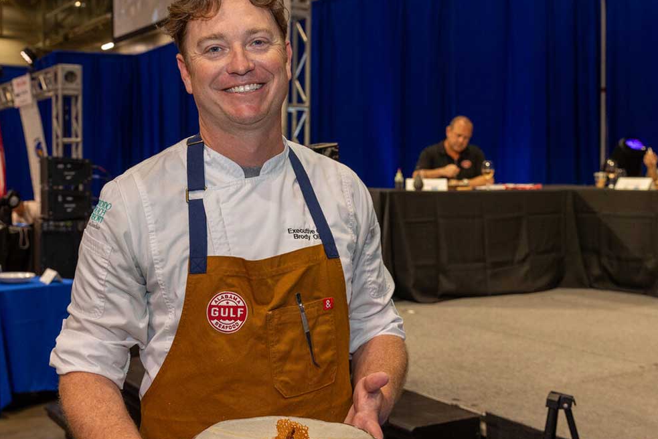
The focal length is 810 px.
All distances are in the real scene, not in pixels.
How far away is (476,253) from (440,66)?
4.59m

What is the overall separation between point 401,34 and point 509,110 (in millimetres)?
1902

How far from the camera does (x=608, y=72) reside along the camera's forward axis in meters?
8.26

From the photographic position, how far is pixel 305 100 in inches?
254

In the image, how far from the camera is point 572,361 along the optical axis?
12.0 ft

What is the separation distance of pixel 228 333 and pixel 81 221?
4.73 meters

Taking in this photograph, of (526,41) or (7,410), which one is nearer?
(7,410)

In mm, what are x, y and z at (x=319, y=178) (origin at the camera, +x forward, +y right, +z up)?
(1234, -15, 63)

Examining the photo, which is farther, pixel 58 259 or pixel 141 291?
pixel 58 259

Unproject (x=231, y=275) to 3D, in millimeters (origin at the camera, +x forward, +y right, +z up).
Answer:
(1092, -133, -76)

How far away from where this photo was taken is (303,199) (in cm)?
119

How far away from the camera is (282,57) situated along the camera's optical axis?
113 centimetres

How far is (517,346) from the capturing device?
4032 millimetres

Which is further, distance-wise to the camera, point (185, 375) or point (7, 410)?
point (7, 410)

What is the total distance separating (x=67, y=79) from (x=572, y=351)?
16.0 feet

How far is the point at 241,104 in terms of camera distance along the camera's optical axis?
1.11m

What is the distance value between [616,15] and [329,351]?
25.9ft

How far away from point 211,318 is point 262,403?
139mm

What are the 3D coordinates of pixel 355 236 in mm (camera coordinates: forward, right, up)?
(1239, 40, -26)

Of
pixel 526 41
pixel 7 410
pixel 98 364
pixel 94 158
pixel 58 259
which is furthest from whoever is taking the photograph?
pixel 94 158

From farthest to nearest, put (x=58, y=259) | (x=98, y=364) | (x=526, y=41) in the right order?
(x=526, y=41)
(x=58, y=259)
(x=98, y=364)

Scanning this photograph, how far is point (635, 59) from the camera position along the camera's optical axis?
8.02 m

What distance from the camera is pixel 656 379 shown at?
3379mm
